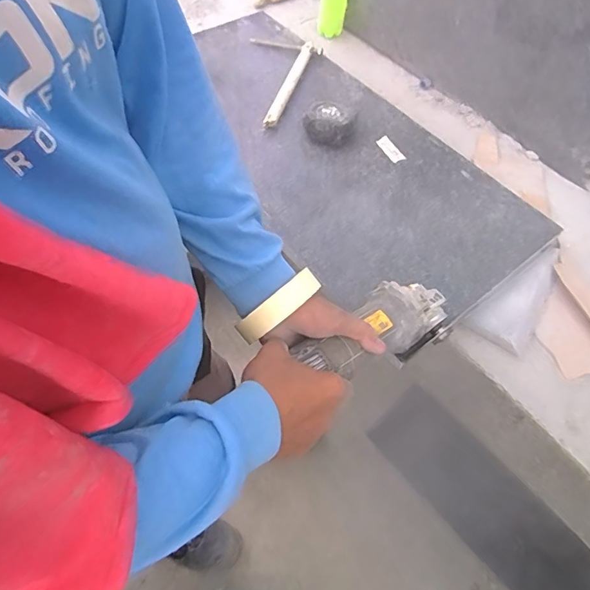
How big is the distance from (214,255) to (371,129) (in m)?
0.499

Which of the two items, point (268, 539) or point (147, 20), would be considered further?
point (268, 539)

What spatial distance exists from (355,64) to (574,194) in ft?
1.731

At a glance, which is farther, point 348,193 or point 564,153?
point 564,153

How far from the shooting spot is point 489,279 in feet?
2.125

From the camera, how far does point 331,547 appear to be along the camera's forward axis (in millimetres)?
1187

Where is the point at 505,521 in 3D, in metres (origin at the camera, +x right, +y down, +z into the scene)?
(0.560, 0.598, 1.284)

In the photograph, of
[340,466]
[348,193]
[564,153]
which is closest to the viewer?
[348,193]

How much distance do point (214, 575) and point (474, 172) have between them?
1008mm

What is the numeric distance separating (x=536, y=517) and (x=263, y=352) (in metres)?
1.209

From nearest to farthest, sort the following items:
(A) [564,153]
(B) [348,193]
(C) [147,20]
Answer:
(C) [147,20] → (B) [348,193] → (A) [564,153]

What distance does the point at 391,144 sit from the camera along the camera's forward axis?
78.1cm

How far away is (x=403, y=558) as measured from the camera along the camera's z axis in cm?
117.9

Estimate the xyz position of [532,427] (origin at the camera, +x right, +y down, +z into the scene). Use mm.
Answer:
(300, 166, 605)

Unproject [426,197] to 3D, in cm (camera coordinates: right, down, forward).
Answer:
(20.3, -15.2, 72.3)

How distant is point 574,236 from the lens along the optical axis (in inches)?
29.82

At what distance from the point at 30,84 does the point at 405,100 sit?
86.5 centimetres

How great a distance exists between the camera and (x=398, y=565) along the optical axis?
1.172 m

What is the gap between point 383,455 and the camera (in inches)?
50.75

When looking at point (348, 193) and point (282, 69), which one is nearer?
point (348, 193)

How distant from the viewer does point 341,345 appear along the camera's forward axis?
473 millimetres

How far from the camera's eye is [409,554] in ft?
3.879

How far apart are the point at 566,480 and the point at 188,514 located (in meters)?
0.498
